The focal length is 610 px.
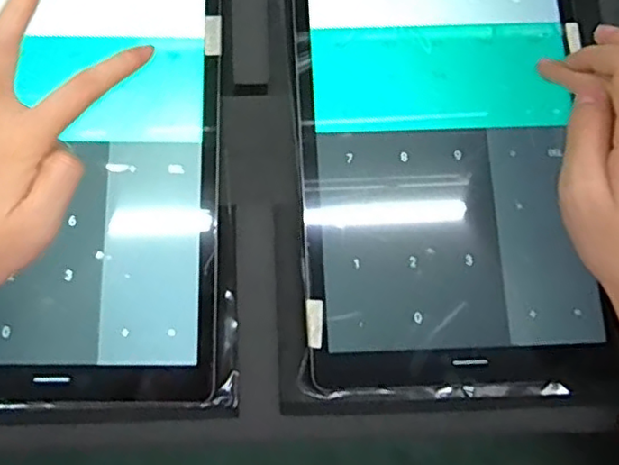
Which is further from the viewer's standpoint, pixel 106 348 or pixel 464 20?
pixel 464 20

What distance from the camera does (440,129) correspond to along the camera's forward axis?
353mm

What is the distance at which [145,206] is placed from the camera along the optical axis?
1.091 feet

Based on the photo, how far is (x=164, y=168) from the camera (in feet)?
1.092

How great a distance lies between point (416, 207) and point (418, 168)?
0.022 meters

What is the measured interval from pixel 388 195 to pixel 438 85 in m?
0.070

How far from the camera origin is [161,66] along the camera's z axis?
13.17 inches

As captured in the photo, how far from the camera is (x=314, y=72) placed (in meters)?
0.343

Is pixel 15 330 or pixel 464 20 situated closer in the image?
pixel 15 330

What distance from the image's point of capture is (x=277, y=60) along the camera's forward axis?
1.122ft

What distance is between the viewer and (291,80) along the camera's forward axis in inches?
13.52

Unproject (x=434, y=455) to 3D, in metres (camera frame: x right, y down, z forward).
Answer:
(0.064, 0.113, 0.357)

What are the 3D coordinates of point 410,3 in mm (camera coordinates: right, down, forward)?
(61, -138, 357)

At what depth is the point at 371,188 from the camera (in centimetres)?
34.7

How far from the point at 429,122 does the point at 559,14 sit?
4.06 inches

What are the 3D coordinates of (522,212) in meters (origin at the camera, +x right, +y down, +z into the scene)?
(0.116, -0.014, 0.354)

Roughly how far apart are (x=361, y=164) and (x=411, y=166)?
28 millimetres

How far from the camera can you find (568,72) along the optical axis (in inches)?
12.46

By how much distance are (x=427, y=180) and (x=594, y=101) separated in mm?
93

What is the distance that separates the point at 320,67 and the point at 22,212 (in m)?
0.179
